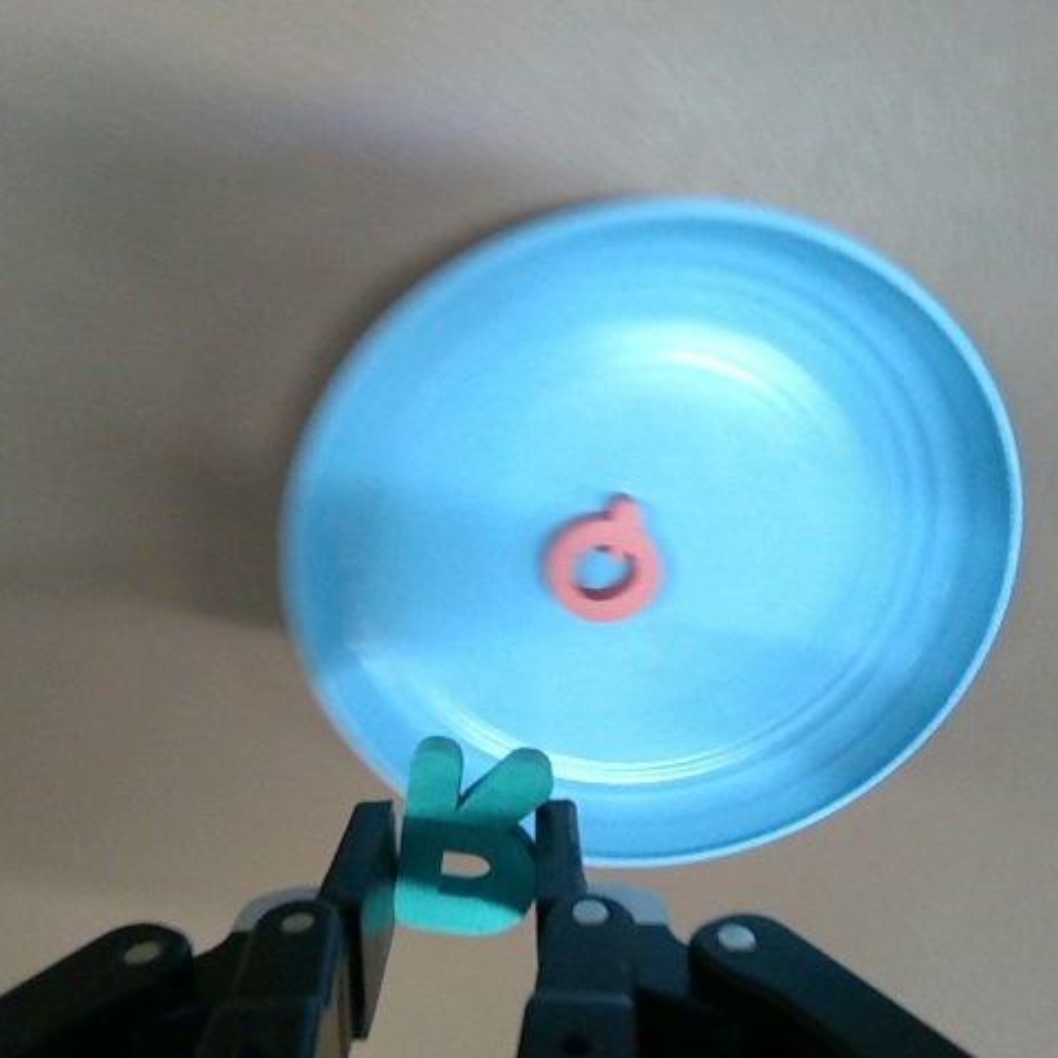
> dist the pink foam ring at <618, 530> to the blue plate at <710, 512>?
I'd say 2.8 cm.
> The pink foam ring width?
Approximately 3.1 cm.
